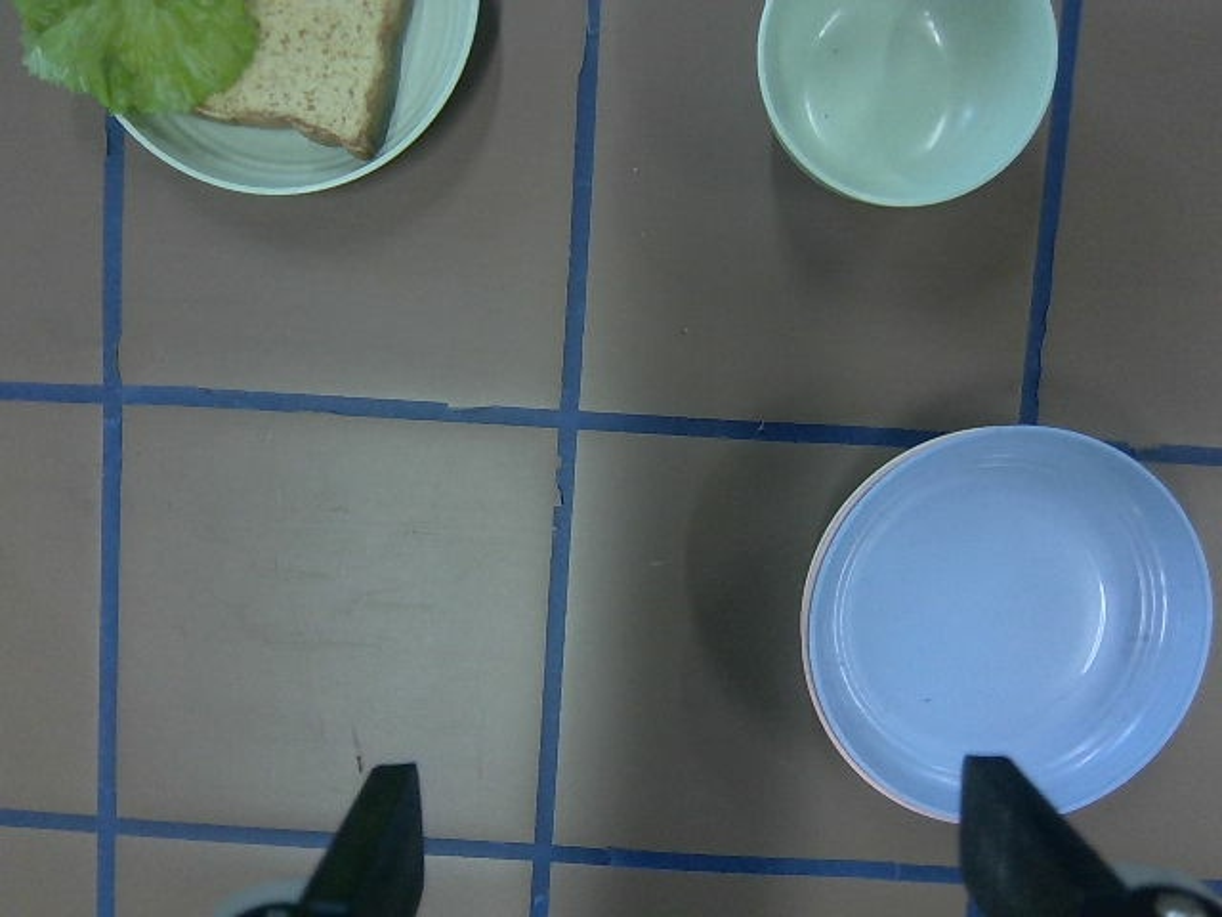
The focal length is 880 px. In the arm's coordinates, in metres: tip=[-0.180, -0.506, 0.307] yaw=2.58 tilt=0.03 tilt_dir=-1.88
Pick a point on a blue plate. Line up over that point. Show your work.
Blue plate: pixel (1007, 600)
Going straight down, the gripper lands at: (643, 521)
Error right in the image ≈ 0.193 m
Error up in the image ≈ -0.043 m
Image right, in the arm's axes = (cos(yaw), sin(yaw)) = (cos(2.58), sin(2.58)) = (-0.846, 0.533)
Image up, in the arm's axes = (-sin(yaw), cos(yaw)) = (-0.533, -0.846)
Move = error right * image right + error up * image up = 0.193 * (-0.846, 0.533) + (-0.043) * (-0.533, -0.846) = (-0.140, 0.139) m
Target = tip + move = (-0.180, -0.506) + (-0.140, 0.139) = (-0.320, -0.367) m
Distance to move = sqrt((-0.140)^2 + 0.139^2) = 0.197 m
Lined up to begin with (within 0.02 m)? 0.197 >= 0.02, so no
